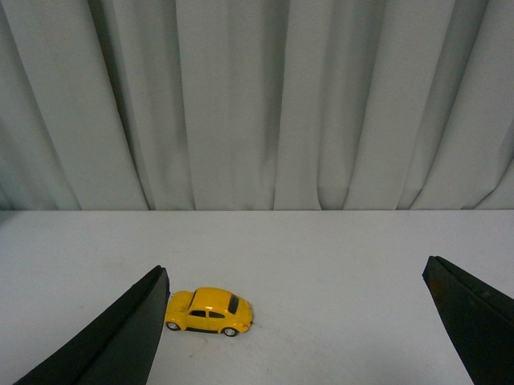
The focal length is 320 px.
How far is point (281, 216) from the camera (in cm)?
58.5
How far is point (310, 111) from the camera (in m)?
0.464
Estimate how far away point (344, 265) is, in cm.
47.5
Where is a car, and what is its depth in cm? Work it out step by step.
Pixel: (211, 309)
Edge pixels: (207, 331), (212, 287)
Span in the image = √((212 − 207)² + (331 − 287)²) = 44 px
Real span ≈ 5.1 cm
Distance = focal length × real span / span in the image = 320 × 5.1 / 44 = 37.1 cm
